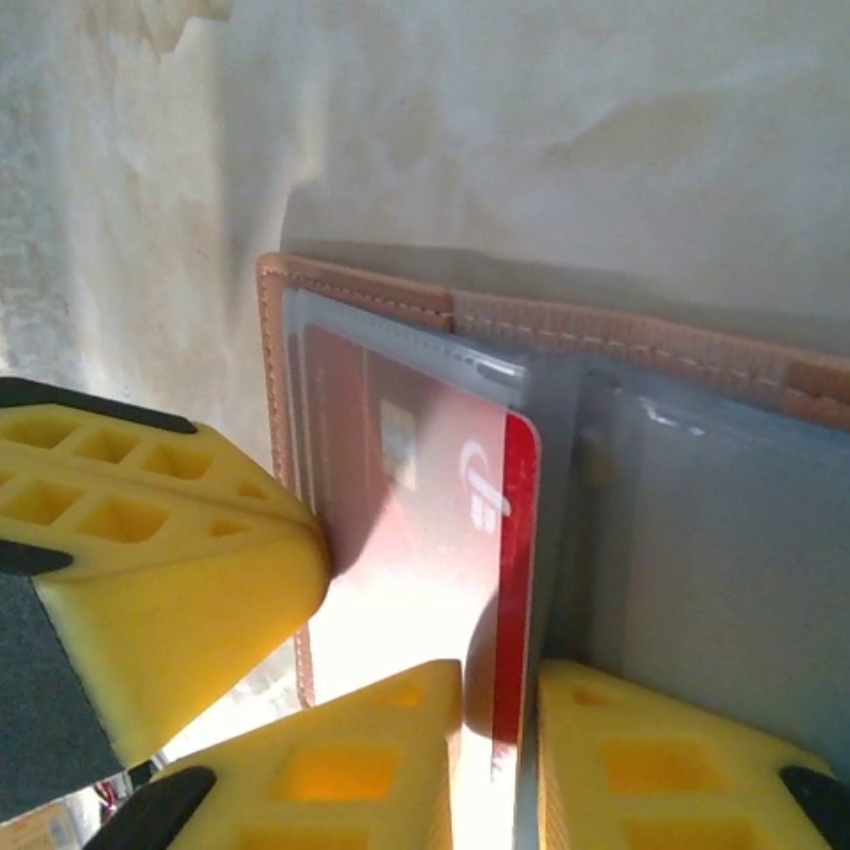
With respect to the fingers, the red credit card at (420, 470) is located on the left.
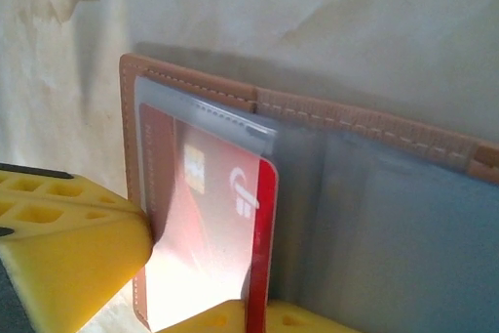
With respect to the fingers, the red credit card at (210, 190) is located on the left.
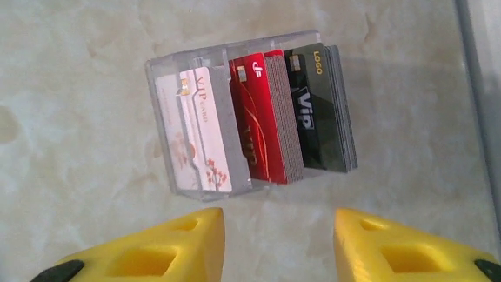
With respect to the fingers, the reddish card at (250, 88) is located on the left.
